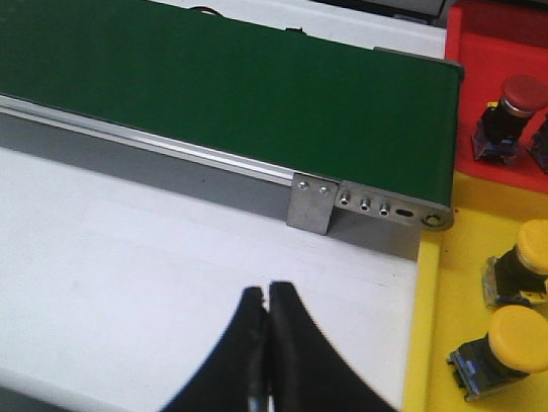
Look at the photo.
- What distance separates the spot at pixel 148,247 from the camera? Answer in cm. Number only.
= 39.2
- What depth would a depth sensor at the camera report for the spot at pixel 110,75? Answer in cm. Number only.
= 39.5
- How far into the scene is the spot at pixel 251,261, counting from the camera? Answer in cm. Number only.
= 39.0
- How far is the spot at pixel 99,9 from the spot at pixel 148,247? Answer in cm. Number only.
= 22.1
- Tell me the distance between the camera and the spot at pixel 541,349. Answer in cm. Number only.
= 28.4
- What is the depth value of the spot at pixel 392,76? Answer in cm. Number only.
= 41.3
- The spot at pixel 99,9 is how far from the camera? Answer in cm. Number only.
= 44.0
